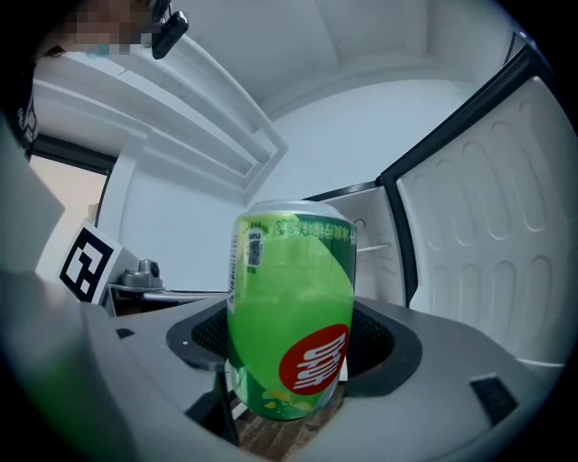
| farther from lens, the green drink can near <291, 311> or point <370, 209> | point <370, 209> |
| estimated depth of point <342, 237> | 8 centimeters |
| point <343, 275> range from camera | 8 centimeters |
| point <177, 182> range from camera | 76 centimeters |
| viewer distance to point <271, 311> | 7 centimeters |
